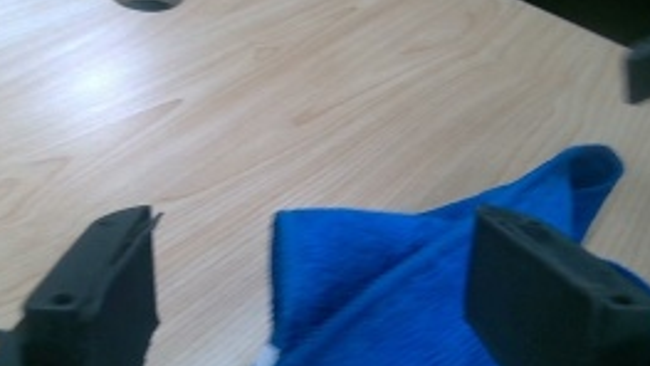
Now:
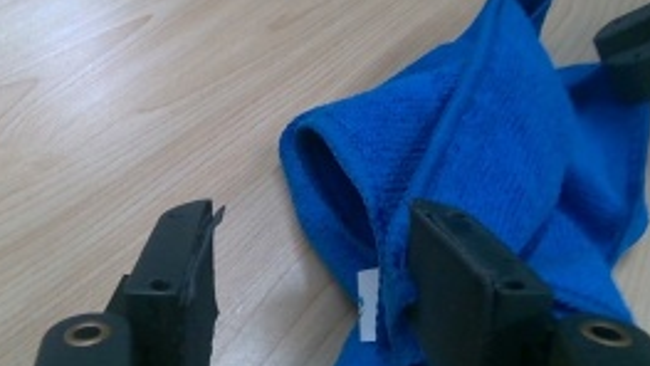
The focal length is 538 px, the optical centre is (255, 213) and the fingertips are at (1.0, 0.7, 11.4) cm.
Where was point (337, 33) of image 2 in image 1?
[357, 132]
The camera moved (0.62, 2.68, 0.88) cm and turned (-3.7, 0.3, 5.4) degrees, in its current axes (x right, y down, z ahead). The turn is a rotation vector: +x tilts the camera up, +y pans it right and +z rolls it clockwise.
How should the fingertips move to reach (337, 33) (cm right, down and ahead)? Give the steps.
In image 1: (357, 132)
Lens distortion: small
With the camera's turn undone = (357, 132) rotated by (3.7, -0.3, -5.4) degrees = (346, 87)
Shift in y = 87 - 33 = 54 px
Pixels from centre = 87 - 213 = -126 px
Depth = (focal length · move down - pixels from centre · move ahead) / shift = (538 · 2.68 - (-126) · 0.88) / 54 = (1441.84 - (-110.88)) / 54 = 1552.72 / 54 = 28.8 cm
Right of the camera = (x - centre x) · depth / focal length = (337 - 255) · 28.8 / 538 = 4.4 cm
Down from the camera = (y - centre y) · depth / focal length = (33 - 213) · 28.8 / 538 = -9.6 cm
Offset = (right, down, depth) - fingertips = (4.4, -9.6, 28.8) - (1.0, 0.7, 11.4) = (3.4, -10.3, 17.4) cm
If I closed now, would that point be between the fingertips? no
